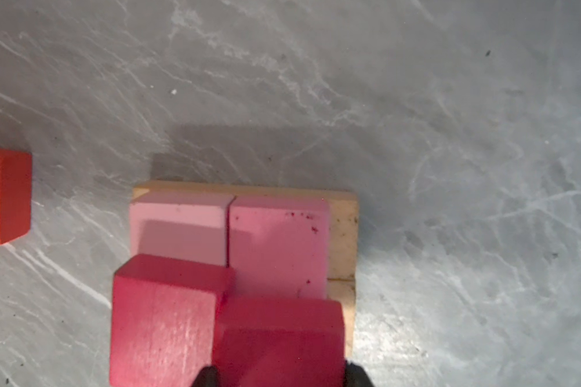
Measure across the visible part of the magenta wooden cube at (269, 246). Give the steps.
Real size ≈ 2.8 cm
Opposite edges: (228, 245), (327, 249)
Size in pixels = sqrt((327 - 228)^2 + (249 - 245)^2) = 99 px
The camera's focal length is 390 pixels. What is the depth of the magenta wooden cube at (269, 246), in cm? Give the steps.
Distance = focal length * real size / size in pixels = 390 * 2.8 / 99 = 11.0 cm
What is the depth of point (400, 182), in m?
0.13
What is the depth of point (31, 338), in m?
0.16
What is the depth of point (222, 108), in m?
0.14
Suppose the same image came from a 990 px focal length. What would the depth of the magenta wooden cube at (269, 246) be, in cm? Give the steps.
Distance = focal length * real size / size in pixels = 990 * 2.8 / 99 = 28.0 cm
